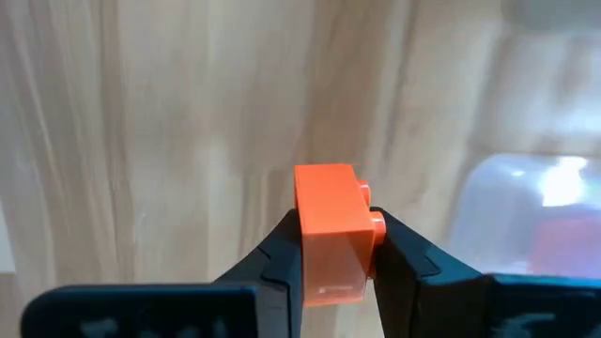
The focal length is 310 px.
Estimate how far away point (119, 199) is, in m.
0.143
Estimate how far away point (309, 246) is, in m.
0.081
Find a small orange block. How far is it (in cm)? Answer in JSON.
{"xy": [331, 211], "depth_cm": 8.7}
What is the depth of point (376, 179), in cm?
16.5
